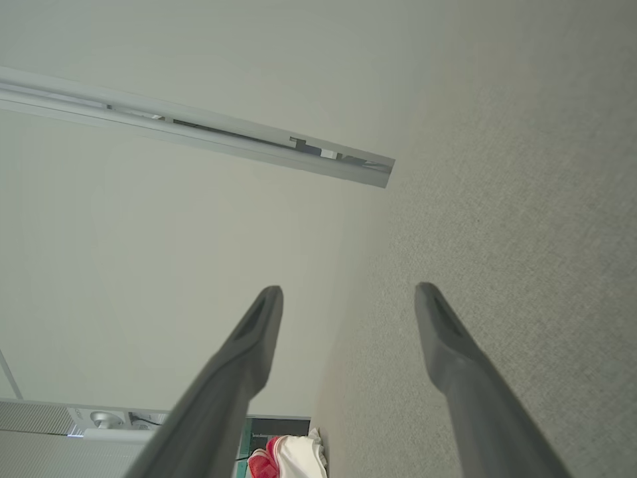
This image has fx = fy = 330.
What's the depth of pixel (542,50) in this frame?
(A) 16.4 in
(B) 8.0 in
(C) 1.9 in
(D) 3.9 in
B
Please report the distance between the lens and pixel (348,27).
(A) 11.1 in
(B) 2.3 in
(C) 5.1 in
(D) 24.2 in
D
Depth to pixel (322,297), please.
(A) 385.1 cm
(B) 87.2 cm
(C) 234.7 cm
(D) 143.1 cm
B
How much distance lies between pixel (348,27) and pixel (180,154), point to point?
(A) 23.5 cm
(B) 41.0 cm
B
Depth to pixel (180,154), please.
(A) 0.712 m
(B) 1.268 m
A
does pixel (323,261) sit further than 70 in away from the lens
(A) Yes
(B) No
B
